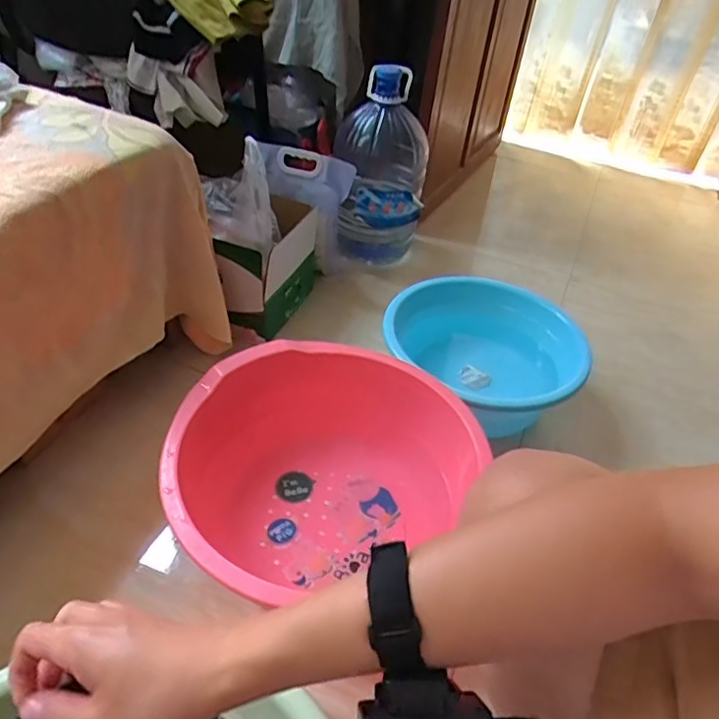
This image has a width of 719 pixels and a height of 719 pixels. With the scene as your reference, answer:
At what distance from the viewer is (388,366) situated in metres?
1.000

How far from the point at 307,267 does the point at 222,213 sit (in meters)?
0.324

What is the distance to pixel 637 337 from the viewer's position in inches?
56.63

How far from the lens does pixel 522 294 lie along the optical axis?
1.264 m

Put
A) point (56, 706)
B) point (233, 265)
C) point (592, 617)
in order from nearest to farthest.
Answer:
point (592, 617), point (56, 706), point (233, 265)

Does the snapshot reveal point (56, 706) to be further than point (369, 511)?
No

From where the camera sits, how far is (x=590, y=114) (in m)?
2.327

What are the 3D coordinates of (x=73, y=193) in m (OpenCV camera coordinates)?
(-0.416, -0.240, 0.826)

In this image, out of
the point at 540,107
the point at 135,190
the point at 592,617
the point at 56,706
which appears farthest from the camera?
the point at 540,107

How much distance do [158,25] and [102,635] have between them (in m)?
1.242

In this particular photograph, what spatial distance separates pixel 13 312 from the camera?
791 millimetres

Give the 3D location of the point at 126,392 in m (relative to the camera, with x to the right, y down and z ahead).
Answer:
(-0.484, 0.068, 1.180)

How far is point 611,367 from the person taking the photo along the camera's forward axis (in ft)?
4.458

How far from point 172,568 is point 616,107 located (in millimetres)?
2363

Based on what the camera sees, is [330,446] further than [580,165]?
No

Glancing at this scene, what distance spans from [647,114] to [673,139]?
155mm

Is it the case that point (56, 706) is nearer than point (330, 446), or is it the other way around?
point (56, 706)

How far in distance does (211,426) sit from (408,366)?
351 millimetres

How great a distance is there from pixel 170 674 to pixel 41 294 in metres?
0.672

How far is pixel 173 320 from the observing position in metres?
1.251

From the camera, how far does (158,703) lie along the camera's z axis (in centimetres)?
30.8

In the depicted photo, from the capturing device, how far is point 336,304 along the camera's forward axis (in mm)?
1467

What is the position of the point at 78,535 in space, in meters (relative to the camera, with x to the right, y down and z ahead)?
(-0.461, 0.289, 0.932)
